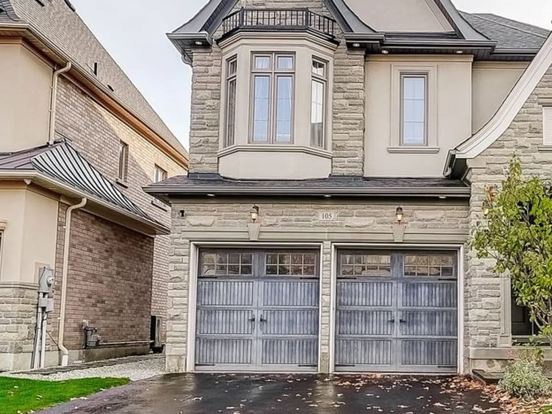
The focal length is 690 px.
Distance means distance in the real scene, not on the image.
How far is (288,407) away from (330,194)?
5.34m

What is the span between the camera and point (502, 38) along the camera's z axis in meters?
16.2

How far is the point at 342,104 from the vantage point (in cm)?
1539

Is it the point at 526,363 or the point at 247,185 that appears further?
the point at 247,185

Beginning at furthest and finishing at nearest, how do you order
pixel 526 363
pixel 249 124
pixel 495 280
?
pixel 249 124, pixel 495 280, pixel 526 363

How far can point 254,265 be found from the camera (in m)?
14.6

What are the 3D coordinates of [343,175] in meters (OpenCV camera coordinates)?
(1.56, -0.71, 15.17)

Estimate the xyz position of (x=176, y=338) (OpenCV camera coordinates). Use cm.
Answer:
(-189, 264, 1437)

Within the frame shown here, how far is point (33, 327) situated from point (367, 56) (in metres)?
9.14

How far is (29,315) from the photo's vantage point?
14959mm

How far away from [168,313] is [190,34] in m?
6.20

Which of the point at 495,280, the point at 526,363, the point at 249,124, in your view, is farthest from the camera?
the point at 249,124

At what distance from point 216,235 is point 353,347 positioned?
143 inches

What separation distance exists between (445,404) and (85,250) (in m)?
10.2

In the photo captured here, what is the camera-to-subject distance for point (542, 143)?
12.6m

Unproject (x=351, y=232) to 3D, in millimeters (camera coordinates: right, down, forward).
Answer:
(1602, 520, 13929)

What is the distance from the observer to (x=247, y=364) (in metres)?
14.3

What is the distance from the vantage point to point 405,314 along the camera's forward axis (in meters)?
13.8

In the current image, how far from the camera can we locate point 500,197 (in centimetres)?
1019

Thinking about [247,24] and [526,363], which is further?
[247,24]

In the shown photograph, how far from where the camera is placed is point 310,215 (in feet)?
46.5

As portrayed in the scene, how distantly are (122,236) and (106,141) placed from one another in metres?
2.87
